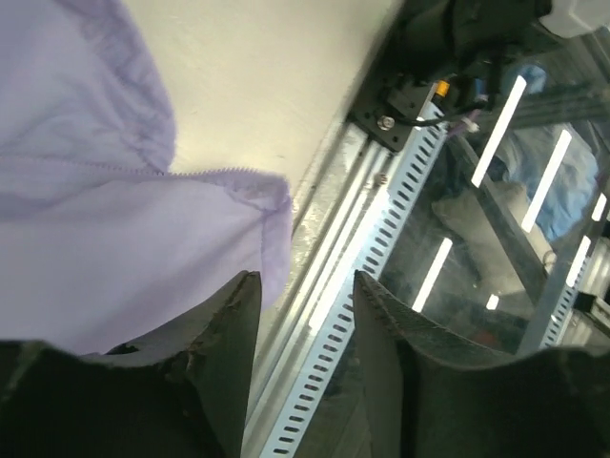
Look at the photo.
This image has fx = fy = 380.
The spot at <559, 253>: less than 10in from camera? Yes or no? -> No.
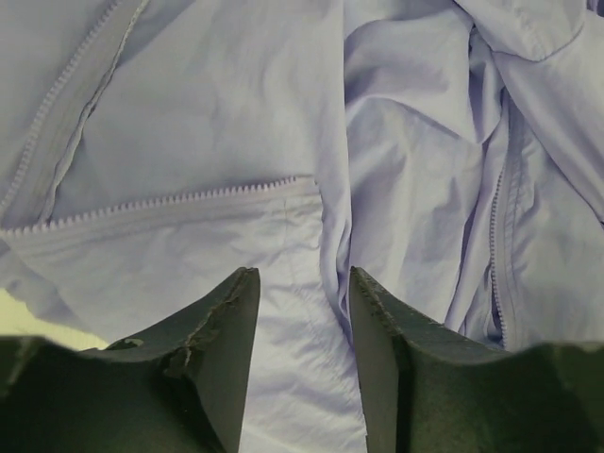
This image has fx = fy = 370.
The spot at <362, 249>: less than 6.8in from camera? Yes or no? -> No.
